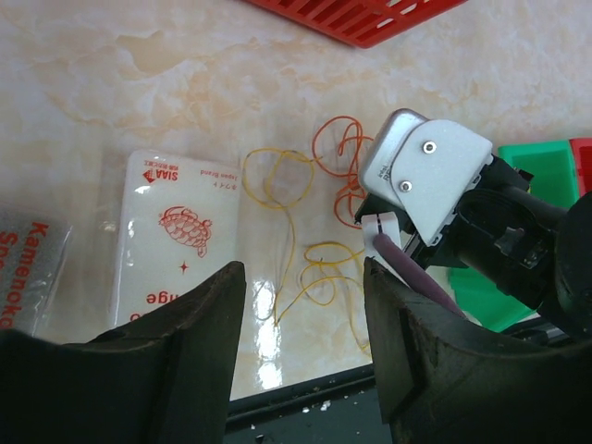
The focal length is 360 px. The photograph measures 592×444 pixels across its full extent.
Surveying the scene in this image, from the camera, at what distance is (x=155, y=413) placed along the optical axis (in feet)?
0.212

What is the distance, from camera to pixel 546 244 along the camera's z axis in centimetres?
18.2

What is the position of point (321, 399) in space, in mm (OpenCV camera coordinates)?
(17, 143, 290)

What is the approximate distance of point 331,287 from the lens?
11.88 inches

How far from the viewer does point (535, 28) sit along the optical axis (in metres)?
0.490

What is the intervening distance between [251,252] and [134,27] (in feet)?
0.563

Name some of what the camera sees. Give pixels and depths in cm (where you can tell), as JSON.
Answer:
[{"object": "card packet", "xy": [177, 240], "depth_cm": 21.5}, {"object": "cables", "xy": [293, 233]}]

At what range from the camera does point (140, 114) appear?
0.237m

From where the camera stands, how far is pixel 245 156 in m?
0.271

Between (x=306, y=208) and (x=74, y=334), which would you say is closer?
(x=74, y=334)

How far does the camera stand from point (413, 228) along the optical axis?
0.171 meters

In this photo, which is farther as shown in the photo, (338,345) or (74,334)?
(338,345)

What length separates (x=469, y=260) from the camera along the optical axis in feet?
0.710

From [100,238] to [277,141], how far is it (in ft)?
0.473

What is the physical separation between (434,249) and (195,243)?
143 millimetres

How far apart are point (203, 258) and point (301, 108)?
0.494 feet

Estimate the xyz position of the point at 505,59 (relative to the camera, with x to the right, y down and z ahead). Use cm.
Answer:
(25.7, -20.5, 44.9)

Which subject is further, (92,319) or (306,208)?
(306,208)
